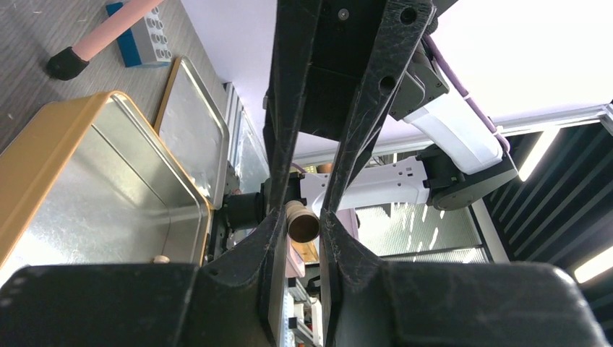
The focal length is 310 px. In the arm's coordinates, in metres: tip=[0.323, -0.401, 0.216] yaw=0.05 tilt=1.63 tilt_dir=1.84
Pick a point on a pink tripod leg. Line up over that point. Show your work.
Pink tripod leg: at (69, 61)
Where the gripper would land: (299, 212)
Gap right in the image ≈ -0.072 m
Gap up in the image ≈ 0.145 m
Image right, in the arm's axes = (cos(yaw), sin(yaw)) = (cos(0.05), sin(0.05)) = (0.999, 0.050)
Image up, in the arm's axes = (-sin(yaw), cos(yaw)) = (-0.050, 0.999)
Move = gap right * image right + gap up * image up = -0.072 * (0.999, 0.050) + 0.145 * (-0.050, 0.999) = (-0.079, 0.141) m
Target = tip + move = (0.323, -0.401) + (-0.079, 0.141) = (0.244, -0.260) m
Distance to move = sqrt((-0.079)^2 + 0.141^2) = 0.162 m
Already lined up (within 0.02 m)? 0.162 >= 0.02, so no
